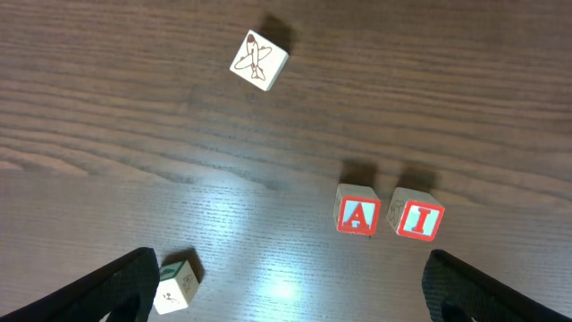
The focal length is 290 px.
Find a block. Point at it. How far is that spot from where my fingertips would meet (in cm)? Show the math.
Where the fingertips would meet: at (285, 264), depth ≈ 9.5 cm
Block: at (261, 58), depth ≈ 19.8 cm
Ahead = object depth − fingertip depth = 19.8 − 9.5 = 10.3 cm
Right of the fingertips ≈ -1.7 cm
Down from the fingertips ≈ -10.4 cm
Straight-line distance = √(ahead² + right² + down²) = √(10.3² + (-1.7)² + (-10.4)²) = 14.7 cm
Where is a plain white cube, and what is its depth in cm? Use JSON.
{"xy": [177, 286], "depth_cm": 24.7}
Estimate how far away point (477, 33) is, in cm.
21.4
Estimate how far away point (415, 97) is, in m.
0.228
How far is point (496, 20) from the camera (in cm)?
21.2
